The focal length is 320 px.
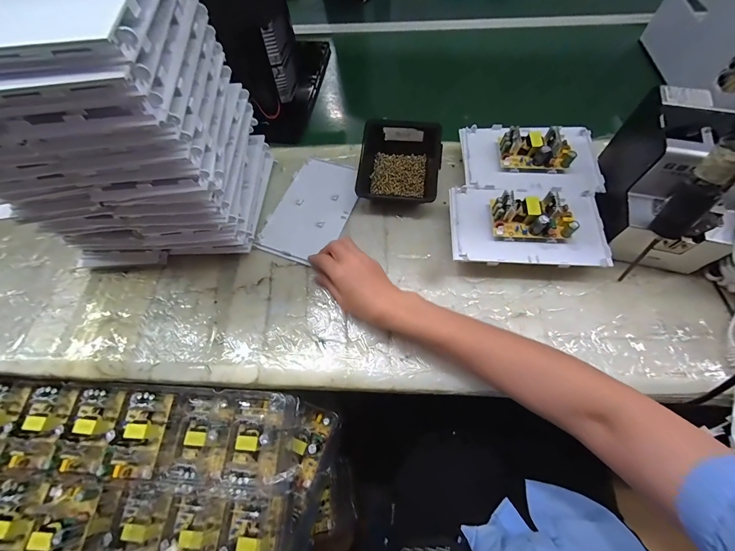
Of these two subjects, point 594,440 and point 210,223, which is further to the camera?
point 210,223

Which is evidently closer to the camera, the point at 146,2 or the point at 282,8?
the point at 146,2

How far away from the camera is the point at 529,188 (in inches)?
18.14

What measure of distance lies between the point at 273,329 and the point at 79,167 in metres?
0.262

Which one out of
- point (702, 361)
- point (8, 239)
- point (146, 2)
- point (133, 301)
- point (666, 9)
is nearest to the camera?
point (146, 2)

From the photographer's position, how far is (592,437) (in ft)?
0.968

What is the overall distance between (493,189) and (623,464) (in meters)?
0.343

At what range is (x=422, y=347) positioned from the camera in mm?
394

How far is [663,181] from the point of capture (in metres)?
0.387

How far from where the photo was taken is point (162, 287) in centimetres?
46.6

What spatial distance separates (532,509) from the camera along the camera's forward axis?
434mm

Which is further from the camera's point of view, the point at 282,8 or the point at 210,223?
the point at 282,8

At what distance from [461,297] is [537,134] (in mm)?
265

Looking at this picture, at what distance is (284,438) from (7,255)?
546 mm

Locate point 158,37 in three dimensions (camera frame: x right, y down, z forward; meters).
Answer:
(-0.173, -0.198, 0.262)

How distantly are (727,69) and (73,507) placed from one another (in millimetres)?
1126

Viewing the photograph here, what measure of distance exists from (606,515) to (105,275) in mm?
801

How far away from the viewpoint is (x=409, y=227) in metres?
0.496

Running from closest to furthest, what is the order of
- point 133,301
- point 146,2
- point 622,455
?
1. point 146,2
2. point 622,455
3. point 133,301

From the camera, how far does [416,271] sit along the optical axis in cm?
46.0

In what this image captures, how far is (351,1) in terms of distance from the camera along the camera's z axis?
0.851 metres

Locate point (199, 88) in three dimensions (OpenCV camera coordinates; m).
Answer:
(-0.175, -0.195, 0.329)

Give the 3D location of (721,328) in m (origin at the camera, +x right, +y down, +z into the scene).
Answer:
(0.446, 0.067, 0.397)
